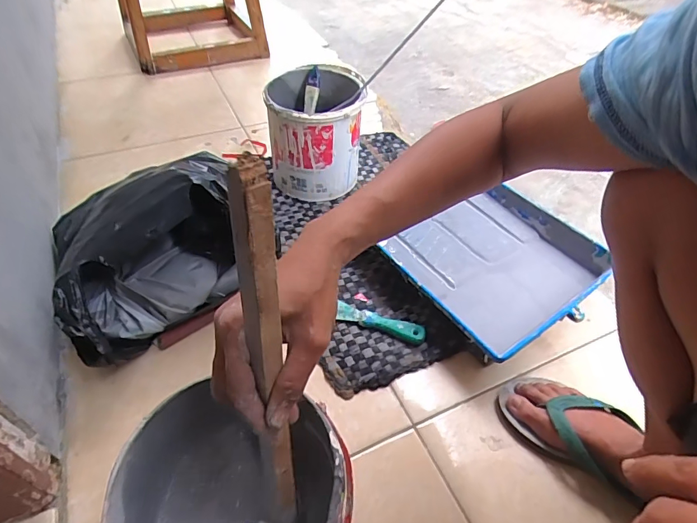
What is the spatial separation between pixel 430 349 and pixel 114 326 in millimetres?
437

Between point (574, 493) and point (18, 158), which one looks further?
point (18, 158)

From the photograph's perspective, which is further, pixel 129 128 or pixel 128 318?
pixel 129 128

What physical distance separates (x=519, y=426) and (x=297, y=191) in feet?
1.807

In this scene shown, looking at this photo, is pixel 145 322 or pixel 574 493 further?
pixel 145 322

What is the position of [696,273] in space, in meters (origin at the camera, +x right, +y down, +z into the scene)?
(0.215, 0.007, 0.265)

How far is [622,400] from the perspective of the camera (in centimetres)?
67.8

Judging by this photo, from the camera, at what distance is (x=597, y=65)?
281 mm

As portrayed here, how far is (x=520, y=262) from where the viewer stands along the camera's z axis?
2.391 ft

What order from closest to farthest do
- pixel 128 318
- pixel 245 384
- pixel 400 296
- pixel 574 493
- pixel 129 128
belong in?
pixel 245 384
pixel 574 493
pixel 128 318
pixel 400 296
pixel 129 128

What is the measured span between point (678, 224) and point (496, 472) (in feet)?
1.235

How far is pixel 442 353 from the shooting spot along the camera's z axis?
24.35 inches

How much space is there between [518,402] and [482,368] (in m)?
0.073

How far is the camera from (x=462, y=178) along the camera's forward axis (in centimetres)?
37.2

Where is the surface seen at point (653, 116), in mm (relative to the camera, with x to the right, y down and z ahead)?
(168, -80, 237)

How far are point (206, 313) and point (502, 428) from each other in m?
0.432

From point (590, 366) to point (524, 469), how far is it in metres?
0.274

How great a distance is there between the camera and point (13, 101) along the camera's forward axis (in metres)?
0.769

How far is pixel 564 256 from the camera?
752 millimetres

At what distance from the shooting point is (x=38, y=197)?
75.7 cm

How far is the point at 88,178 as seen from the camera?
0.900 meters

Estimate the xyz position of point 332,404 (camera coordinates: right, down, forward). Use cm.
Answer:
(-2.1, 18.9, 56.7)

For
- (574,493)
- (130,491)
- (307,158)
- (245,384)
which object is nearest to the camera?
(245,384)
